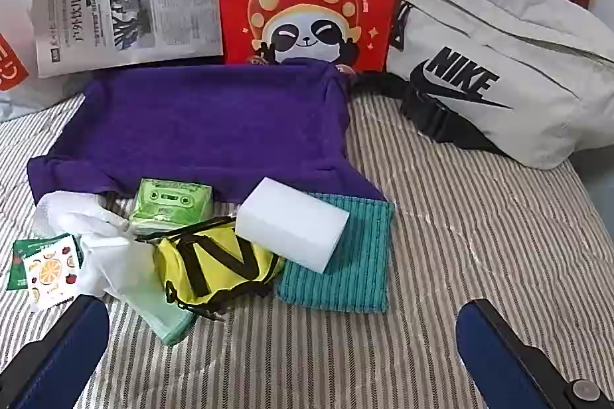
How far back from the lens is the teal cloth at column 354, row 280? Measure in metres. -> 0.326 m
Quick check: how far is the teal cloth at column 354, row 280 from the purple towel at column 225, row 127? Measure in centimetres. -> 25.8 cm
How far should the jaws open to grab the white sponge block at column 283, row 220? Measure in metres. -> 0.055 m
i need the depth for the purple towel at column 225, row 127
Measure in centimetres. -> 49.5 cm
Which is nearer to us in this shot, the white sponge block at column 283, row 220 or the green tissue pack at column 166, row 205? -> The white sponge block
